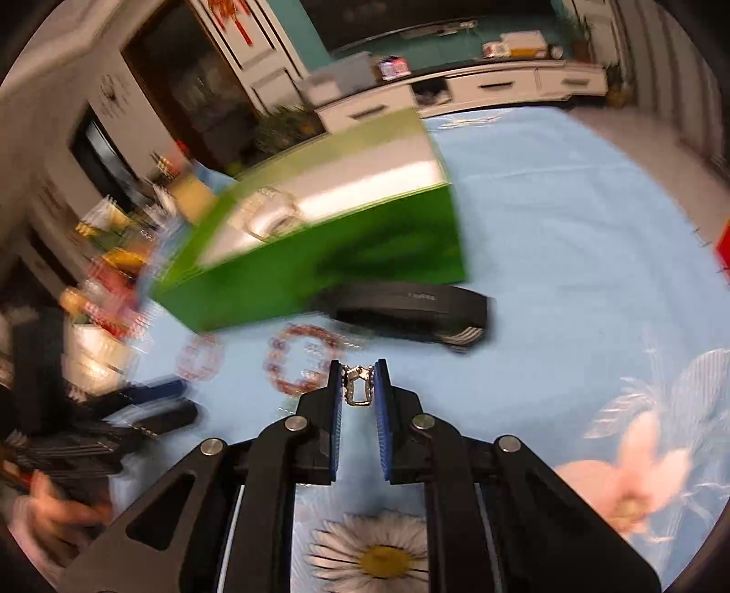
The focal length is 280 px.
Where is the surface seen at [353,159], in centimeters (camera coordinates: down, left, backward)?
(-16.6, 0.8, -31.0)

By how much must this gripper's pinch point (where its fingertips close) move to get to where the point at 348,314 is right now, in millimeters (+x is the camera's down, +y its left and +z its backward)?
(-26, 8, -41)

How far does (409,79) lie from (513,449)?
1815 mm

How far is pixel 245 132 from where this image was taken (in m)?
3.019

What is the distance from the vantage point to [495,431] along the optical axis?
0.376 feet

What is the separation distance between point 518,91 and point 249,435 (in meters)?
2.004

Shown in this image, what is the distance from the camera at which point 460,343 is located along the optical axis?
14.8 cm

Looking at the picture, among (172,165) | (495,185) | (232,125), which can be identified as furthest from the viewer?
(232,125)

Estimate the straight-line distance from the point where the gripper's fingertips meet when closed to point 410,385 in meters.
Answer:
0.036

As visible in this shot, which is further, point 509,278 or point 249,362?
point 249,362

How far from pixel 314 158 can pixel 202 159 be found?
266.0 cm

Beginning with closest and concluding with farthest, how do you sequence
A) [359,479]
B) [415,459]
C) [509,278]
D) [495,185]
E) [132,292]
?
[415,459]
[359,479]
[509,278]
[495,185]
[132,292]

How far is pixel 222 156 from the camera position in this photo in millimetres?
2630

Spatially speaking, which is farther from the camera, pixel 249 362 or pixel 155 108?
pixel 155 108

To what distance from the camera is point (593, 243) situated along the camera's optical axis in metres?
0.150

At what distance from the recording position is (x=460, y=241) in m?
0.152

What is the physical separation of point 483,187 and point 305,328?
208 millimetres

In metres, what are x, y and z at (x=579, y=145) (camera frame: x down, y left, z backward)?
(-0.187, -0.270, -0.227)

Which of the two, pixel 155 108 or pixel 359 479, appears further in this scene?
pixel 155 108

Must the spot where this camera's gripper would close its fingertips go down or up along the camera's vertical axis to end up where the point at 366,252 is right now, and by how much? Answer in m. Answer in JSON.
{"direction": "up", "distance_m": 0.063}

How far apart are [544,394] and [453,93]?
180.8 centimetres

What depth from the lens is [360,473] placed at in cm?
12.6

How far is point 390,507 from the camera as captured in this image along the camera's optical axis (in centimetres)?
10.9

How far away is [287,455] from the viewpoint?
0.063 meters

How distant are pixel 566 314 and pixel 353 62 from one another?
1.781 metres

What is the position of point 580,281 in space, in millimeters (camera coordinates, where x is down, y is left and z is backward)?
(-10, -142, -141)

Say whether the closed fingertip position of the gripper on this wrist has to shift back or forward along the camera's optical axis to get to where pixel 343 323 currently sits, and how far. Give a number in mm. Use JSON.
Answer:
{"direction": "forward", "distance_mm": 69}
